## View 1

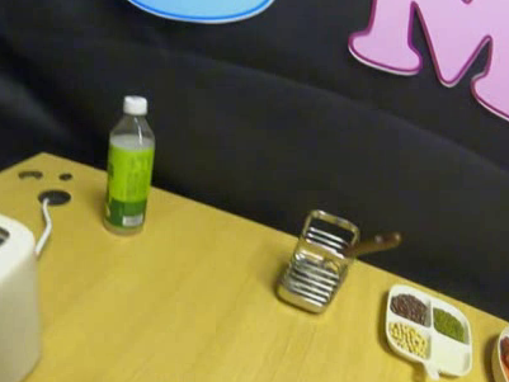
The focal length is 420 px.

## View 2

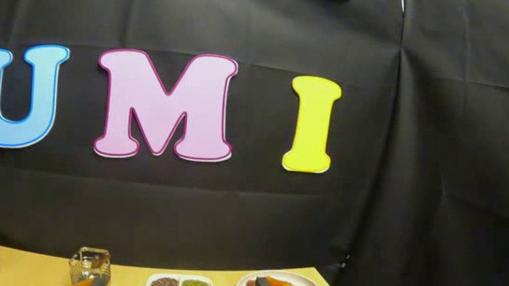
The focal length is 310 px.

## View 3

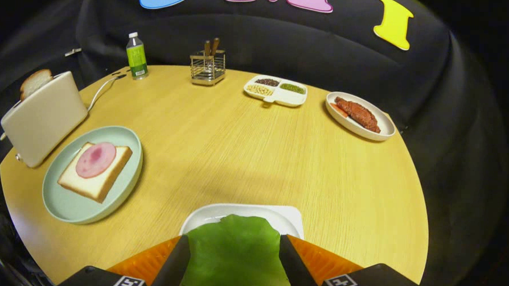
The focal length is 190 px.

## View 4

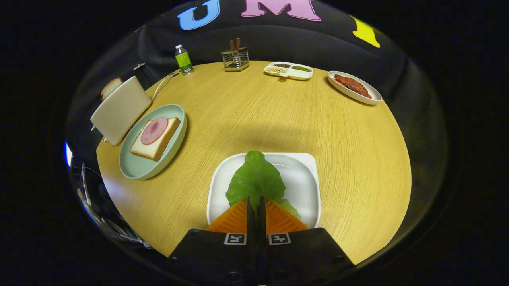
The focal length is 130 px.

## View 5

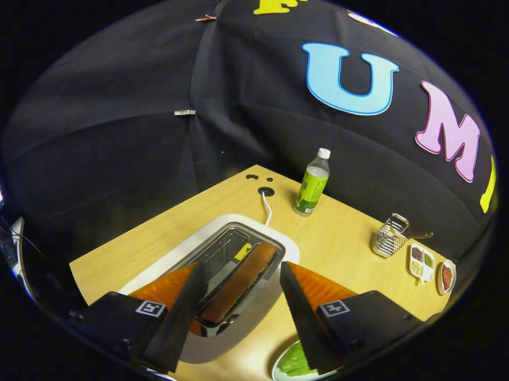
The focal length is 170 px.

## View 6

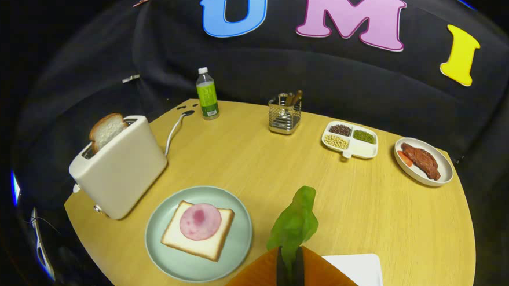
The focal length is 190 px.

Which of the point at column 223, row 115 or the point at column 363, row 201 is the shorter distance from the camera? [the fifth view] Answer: point at column 363, row 201
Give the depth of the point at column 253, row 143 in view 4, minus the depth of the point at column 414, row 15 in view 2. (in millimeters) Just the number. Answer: -788
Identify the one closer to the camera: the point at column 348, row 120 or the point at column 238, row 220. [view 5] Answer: point at column 238, row 220
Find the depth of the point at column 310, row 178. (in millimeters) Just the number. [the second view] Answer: 897
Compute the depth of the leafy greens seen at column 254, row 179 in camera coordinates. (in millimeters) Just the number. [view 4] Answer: 151
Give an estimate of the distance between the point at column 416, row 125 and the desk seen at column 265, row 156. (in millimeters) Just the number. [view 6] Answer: 592
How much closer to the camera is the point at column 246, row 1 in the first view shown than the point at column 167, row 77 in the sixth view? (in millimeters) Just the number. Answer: 294
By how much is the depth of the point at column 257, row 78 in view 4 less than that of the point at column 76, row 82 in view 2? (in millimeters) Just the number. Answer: 328
